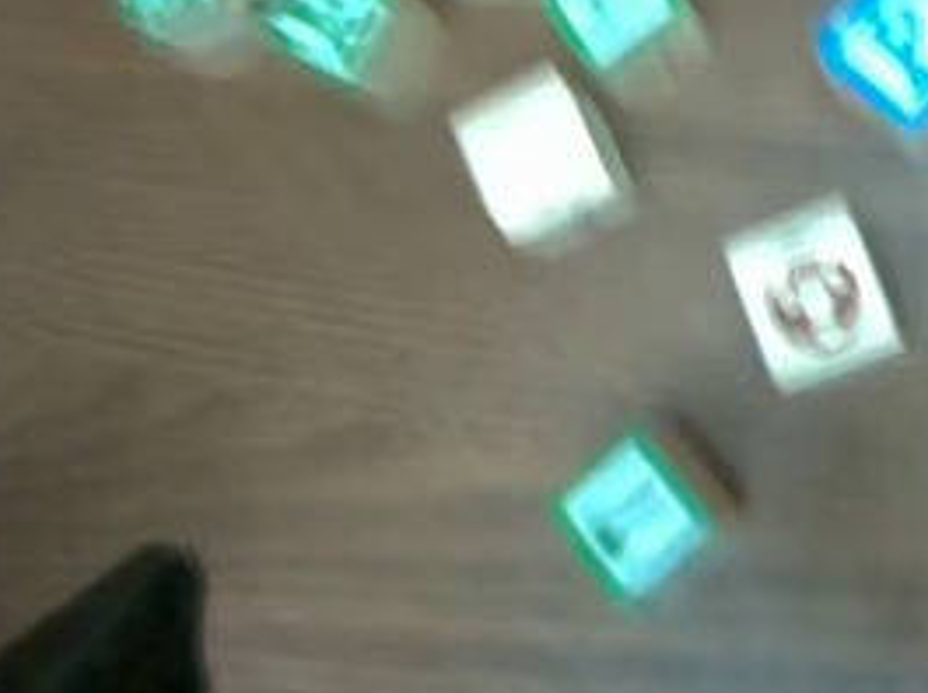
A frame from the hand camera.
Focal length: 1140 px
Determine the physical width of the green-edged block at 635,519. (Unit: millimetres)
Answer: 29 mm
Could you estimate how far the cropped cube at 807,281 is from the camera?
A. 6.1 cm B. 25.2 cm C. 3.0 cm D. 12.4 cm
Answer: B
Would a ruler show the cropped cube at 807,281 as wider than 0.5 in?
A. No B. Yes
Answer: B
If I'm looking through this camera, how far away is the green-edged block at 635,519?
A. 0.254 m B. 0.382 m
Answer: A
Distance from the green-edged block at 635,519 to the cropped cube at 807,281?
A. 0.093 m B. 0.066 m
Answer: B
